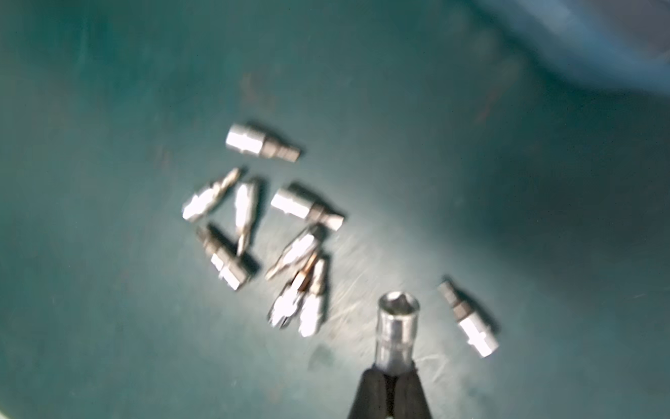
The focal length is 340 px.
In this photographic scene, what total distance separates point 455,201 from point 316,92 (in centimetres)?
8.5

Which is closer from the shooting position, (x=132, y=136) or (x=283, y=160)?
(x=283, y=160)

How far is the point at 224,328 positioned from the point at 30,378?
0.150 m

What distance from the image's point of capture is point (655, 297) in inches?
5.30

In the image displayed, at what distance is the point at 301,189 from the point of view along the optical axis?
0.181 m

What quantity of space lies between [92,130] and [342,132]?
0.494 feet

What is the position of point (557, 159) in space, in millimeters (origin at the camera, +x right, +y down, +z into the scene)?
(100, -21, 141)

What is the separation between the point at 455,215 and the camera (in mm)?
158

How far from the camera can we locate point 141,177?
8.24 inches

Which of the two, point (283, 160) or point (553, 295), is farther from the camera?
point (283, 160)

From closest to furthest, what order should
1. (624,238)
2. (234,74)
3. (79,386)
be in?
(624,238)
(234,74)
(79,386)

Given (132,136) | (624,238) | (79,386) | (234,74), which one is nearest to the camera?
(624,238)

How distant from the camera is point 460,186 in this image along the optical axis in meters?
0.156

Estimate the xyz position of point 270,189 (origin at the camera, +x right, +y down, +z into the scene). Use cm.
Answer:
(-3.3, -1.0, 18.6)

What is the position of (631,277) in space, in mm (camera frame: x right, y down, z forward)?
(132, 28, 137)

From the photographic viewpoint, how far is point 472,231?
156 millimetres

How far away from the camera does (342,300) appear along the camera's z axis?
18.0 cm

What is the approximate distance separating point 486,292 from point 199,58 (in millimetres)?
186

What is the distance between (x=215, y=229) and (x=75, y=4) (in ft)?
0.470

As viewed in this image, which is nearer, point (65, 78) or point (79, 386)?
point (65, 78)

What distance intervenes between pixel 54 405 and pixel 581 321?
31.8 centimetres

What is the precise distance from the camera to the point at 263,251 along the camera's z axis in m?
0.191

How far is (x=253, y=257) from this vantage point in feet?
0.634
